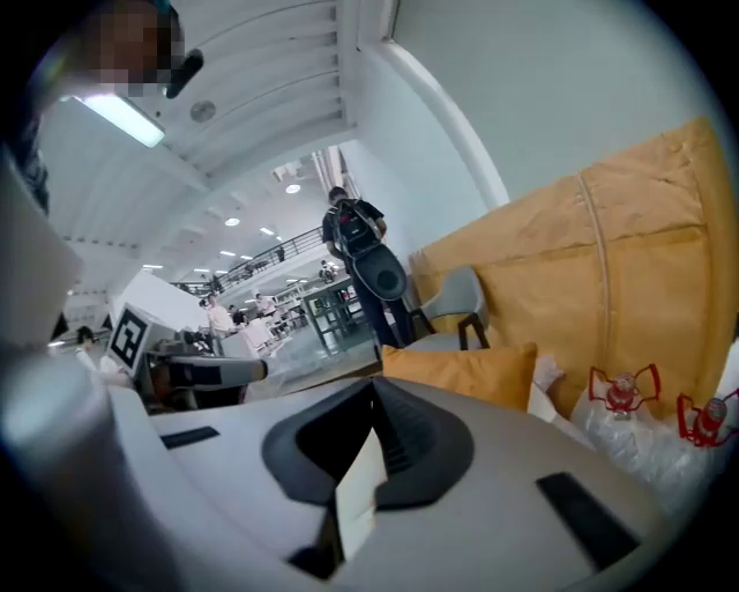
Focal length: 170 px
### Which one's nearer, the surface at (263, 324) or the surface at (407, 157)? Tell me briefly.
The surface at (407, 157), it seems.

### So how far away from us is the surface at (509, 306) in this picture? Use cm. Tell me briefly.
The camera is 73.6cm from the surface at (509, 306).

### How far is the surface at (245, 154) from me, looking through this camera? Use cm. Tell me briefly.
Maybe 150.4cm.

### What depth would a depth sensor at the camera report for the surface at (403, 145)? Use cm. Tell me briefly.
The depth is 106.0cm.

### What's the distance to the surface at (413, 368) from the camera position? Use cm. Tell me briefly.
It's about 42.1cm away.

